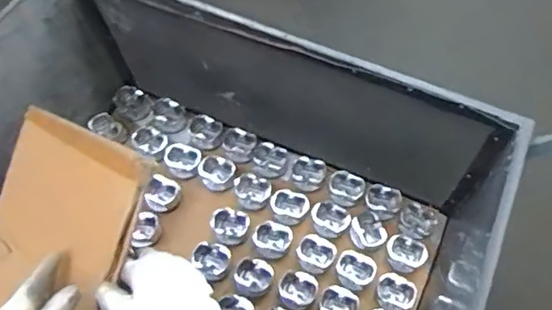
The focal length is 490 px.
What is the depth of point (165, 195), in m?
1.298
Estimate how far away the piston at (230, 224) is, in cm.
128.3
